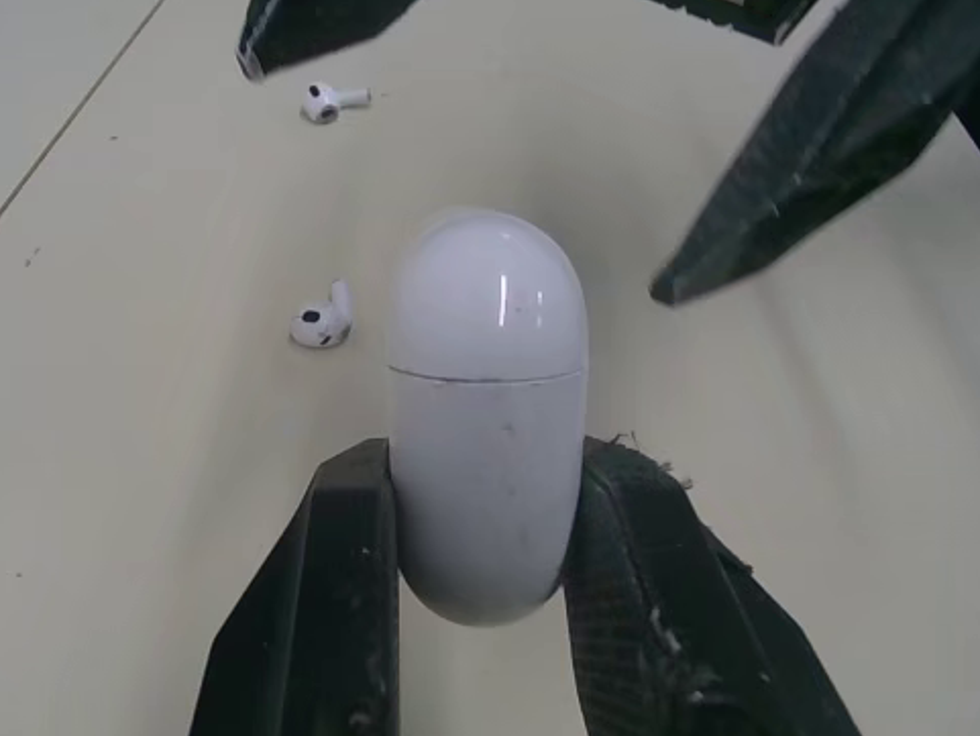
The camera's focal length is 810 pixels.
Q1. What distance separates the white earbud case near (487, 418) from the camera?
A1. 2.9in

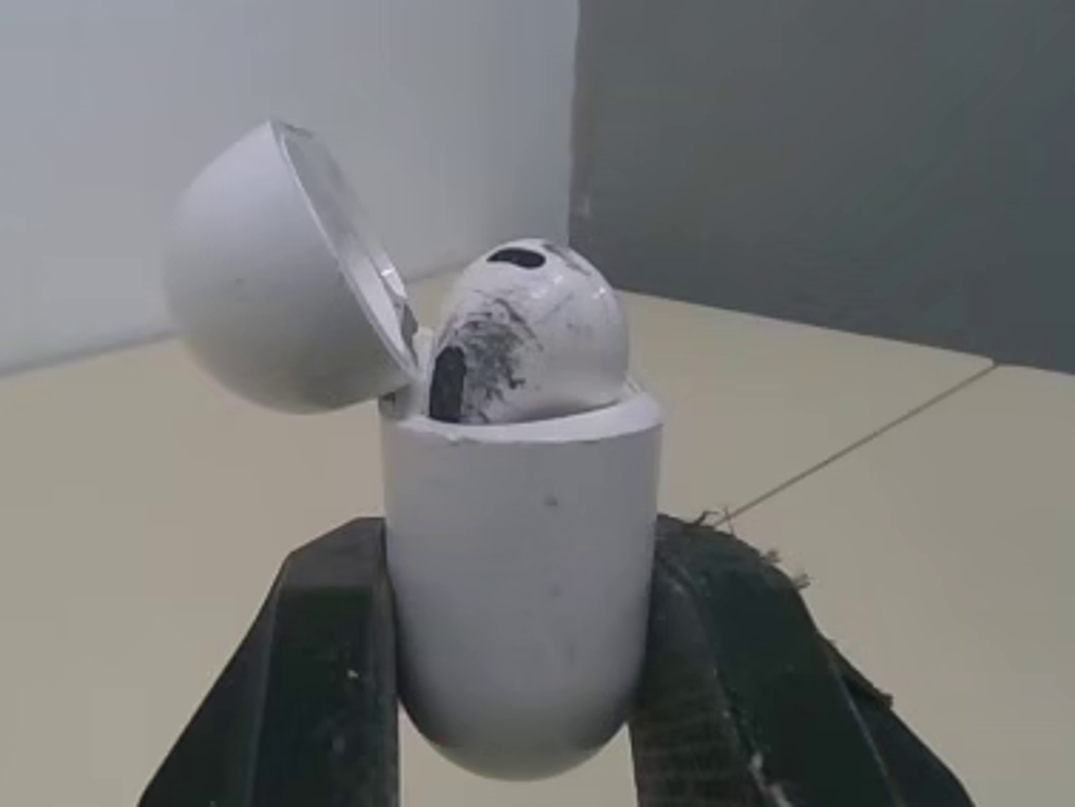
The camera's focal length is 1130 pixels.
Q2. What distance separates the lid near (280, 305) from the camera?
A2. 2.9in

